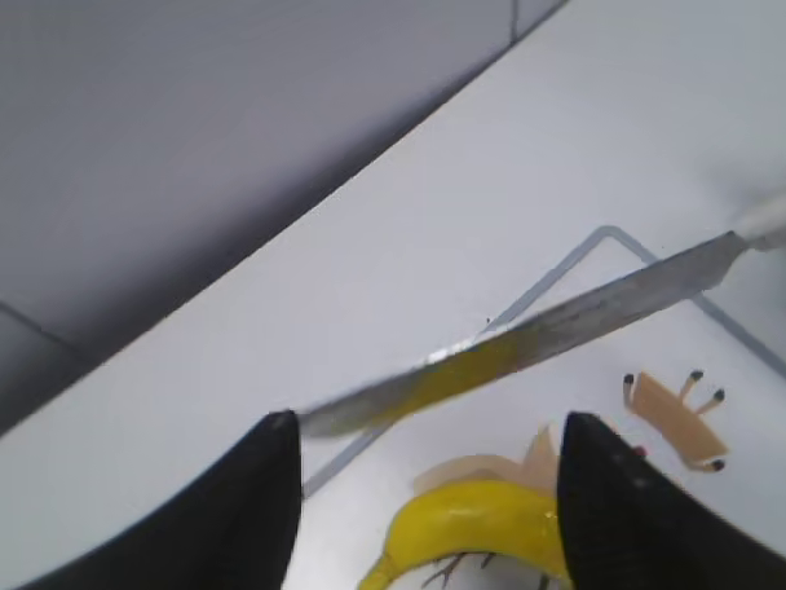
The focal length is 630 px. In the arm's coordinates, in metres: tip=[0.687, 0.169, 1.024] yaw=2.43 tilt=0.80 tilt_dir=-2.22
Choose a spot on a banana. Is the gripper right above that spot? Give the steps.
Banana: pixel (480, 529)
Spot straight below the gripper: (445, 546)
Offset right in the image ≈ 0.017 m
Offset up in the image ≈ 0.008 m
Image right, in the arm's axes = (cos(yaw), sin(yaw)) = (cos(2.43), sin(2.43)) = (-0.757, 0.653)
Image up, in the arm's axes = (-sin(yaw), cos(yaw)) = (-0.653, -0.757)
Move = offset right × image right + offset up × image up = 0.017 × (-0.757, 0.653) + 0.008 × (-0.653, -0.757) = (-0.018, 0.005) m
Goal = tip + move = (0.687, 0.169) + (-0.018, 0.005) = (0.669, 0.174) m
Distance to move = √((-0.018)² + 0.005²) = 0.019 m
Lined up (within 0.02 m)? 0.019 < 0.02, so yes
